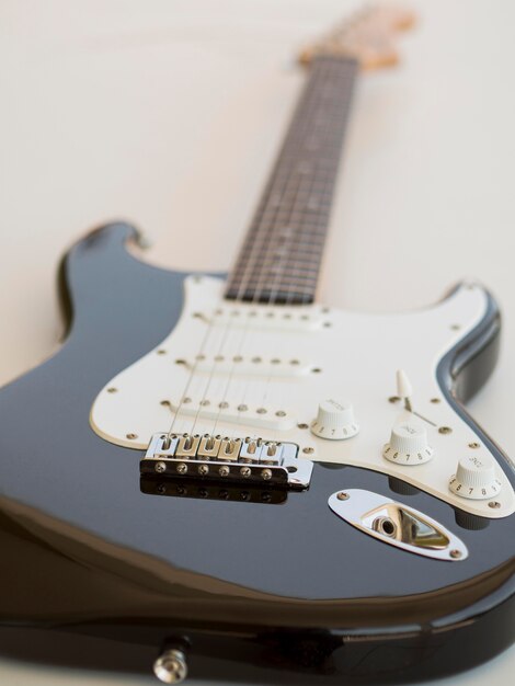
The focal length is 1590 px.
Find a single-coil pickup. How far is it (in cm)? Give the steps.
Location: (266, 318)
Opposite edges: (193, 315), (330, 322)
Size in pixels = √((330 − 193)² + (322 − 315)²) = 137 px
Physical size ≈ 8.2 cm
Depth = focal length × physical size ÷ size in pixels = 1590 × 8.2 ÷ 137 = 95.2 cm
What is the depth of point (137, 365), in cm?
90.0
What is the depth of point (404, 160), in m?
1.29
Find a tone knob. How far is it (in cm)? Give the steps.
Location: (476, 478)
Opposite edges: (449, 482), (494, 476)
Size in pixels = √((494 − 449)² + (482 − 476)²) = 45 px
Physical size ≈ 2.3 cm
Depth = focal length × physical size ÷ size in pixels = 1590 × 2.3 ÷ 45 = 81.3 cm
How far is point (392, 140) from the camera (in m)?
1.32
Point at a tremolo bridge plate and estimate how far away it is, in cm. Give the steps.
Location: (226, 461)
Opposite edges: (145, 455), (311, 468)
Size in pixels = √((311 − 145)² + (468 − 455)²) = 167 px
Physical size ≈ 8.5 cm
Depth = focal length × physical size ÷ size in pixels = 1590 × 8.5 ÷ 167 = 80.9 cm
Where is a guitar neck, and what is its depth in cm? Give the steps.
Location: (297, 194)
Opposite edges: (264, 301), (339, 58)
Size in pixels = √((339 − 264)² + (301 − 58)²) = 254 px
Physical size ≈ 17.5 cm
Depth = focal length × physical size ÷ size in pixels = 1590 × 17.5 ÷ 254 = 109.5 cm
